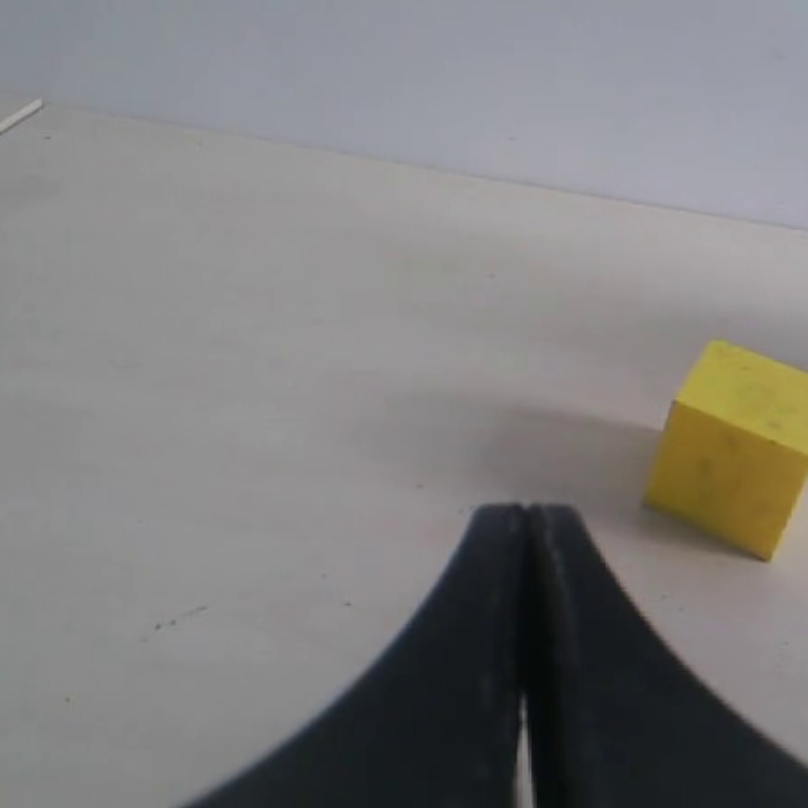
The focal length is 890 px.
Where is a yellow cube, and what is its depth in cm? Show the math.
Location: (747, 449)
Edges: (705, 530), (773, 360)
Span in pixels = sqrt((773 - 705)^2 + (530 - 360)^2) = 183 px
Physical span ≈ 8.1 cm
Depth = focal length * physical span / span in pixels = 890 * 8.1 / 183 = 39.4 cm
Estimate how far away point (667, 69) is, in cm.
62.5
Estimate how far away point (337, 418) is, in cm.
41.9
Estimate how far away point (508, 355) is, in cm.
48.5
